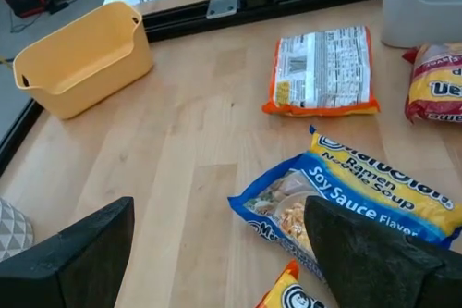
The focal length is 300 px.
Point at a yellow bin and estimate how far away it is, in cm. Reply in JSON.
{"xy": [91, 57], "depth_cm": 52.3}
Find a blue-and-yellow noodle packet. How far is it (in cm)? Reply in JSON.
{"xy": [333, 172], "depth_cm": 22.0}
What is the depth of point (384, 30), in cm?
34.3
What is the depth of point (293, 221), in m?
0.227
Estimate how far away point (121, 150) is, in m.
0.385
